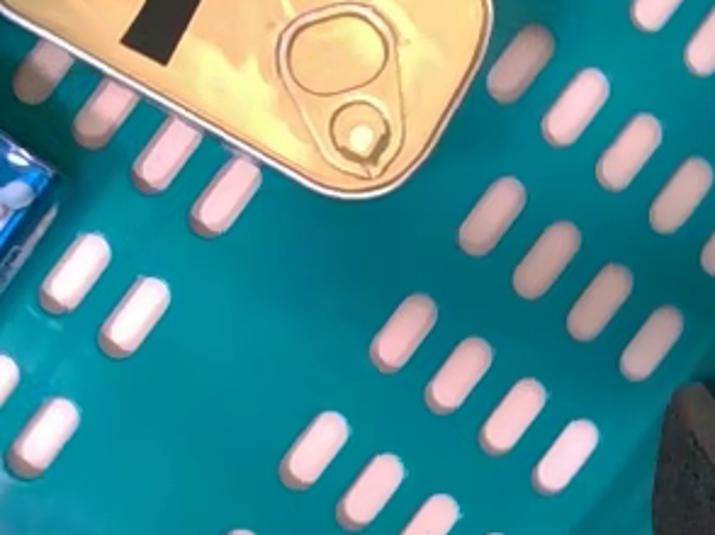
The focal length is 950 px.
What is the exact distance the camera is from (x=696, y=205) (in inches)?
9.71

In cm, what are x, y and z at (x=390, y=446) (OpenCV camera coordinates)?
(0.8, 4.6, 24.1)

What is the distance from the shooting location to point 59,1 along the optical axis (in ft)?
0.617

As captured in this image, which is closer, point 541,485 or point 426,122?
point 426,122

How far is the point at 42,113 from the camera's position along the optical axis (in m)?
0.235

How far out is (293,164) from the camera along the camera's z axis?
0.190 m

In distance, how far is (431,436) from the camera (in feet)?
0.793

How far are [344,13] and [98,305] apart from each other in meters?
0.096

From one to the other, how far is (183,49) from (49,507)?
119 millimetres

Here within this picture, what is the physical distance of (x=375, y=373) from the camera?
241mm

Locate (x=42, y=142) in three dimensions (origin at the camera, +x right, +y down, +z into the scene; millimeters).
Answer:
(-76, -30, 235)

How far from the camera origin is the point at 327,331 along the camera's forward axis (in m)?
0.240

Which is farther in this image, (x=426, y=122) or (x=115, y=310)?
(x=115, y=310)

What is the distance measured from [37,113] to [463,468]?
0.138m

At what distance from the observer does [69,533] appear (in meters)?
0.234

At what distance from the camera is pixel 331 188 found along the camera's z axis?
190 millimetres

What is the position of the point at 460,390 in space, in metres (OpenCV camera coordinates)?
(0.027, 0.032, 0.242)

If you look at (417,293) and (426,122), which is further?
(417,293)

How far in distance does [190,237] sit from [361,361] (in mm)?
52

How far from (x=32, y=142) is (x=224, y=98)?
0.069 metres

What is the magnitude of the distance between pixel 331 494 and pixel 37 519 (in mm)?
73
